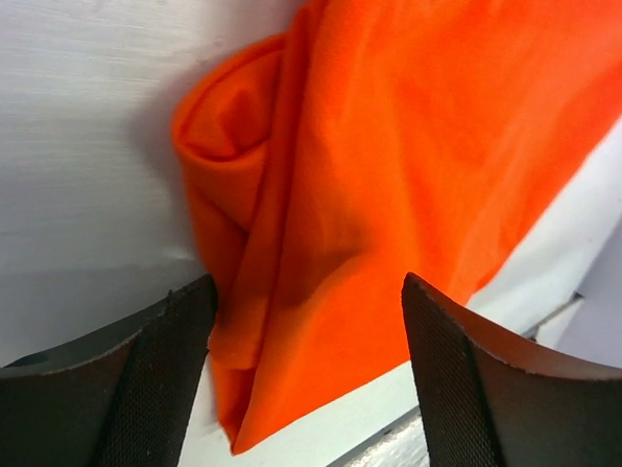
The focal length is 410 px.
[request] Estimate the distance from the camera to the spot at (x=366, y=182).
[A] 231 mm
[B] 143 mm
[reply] [B]
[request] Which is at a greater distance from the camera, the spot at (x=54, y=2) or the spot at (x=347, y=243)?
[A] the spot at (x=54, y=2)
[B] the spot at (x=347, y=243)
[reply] [B]
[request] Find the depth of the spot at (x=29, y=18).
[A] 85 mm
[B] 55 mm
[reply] [A]
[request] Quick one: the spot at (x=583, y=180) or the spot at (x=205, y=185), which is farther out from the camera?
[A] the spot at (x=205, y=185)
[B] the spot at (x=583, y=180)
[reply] [B]
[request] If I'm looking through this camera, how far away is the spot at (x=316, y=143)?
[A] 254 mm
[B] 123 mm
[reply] [B]
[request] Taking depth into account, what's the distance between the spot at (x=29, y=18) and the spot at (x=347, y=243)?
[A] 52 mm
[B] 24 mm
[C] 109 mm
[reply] [C]
